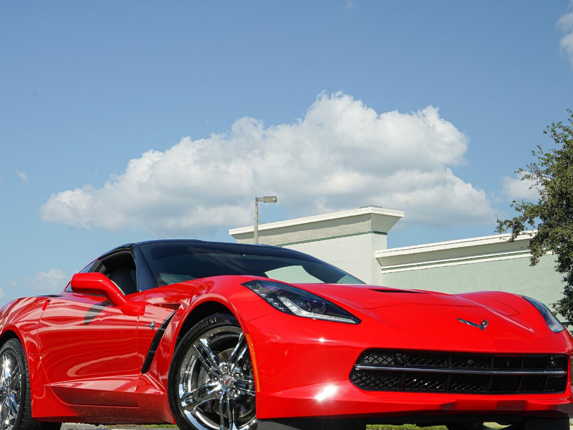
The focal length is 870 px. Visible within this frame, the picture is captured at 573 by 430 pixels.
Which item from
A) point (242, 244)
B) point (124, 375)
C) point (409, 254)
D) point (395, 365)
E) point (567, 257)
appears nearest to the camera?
point (395, 365)

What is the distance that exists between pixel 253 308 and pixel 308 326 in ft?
1.04

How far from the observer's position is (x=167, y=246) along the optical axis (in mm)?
5924

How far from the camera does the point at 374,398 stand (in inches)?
161

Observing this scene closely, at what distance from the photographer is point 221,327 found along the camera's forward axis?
4447mm

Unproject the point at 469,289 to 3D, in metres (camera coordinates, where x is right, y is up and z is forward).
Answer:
(6.20, -2.52, 29.42)

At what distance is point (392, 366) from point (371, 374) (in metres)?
0.11

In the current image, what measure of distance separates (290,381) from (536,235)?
21974 mm

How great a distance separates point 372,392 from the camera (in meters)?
4.12

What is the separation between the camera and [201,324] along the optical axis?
454 cm

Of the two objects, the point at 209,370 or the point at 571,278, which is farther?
the point at 571,278

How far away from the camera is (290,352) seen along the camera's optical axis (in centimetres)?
411

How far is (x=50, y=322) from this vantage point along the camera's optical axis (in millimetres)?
6037

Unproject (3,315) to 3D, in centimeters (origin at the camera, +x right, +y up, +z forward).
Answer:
(-225, -80, 689)

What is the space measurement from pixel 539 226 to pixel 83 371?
21.1 meters

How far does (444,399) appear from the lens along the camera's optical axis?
4174mm

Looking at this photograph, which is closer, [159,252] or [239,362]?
[239,362]

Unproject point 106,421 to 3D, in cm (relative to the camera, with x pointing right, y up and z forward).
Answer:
(-112, -128, 540)

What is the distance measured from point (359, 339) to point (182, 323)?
1079 mm

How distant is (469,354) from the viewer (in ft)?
14.0

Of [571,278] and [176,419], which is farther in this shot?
[571,278]

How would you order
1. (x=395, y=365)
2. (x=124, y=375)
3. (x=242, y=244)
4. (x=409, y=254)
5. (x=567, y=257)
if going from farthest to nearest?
1. (x=409, y=254)
2. (x=567, y=257)
3. (x=242, y=244)
4. (x=124, y=375)
5. (x=395, y=365)

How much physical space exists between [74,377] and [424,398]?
256 cm
